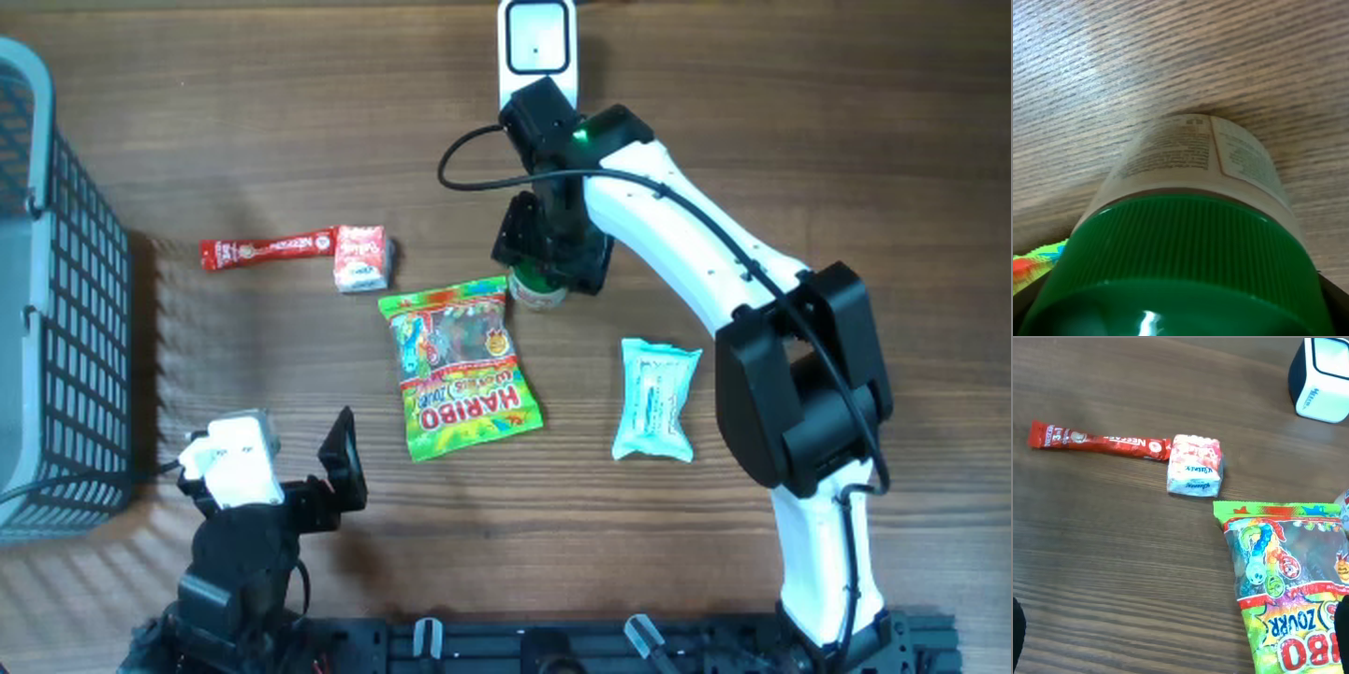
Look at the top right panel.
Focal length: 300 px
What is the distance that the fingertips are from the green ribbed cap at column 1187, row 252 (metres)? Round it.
0.04 metres.
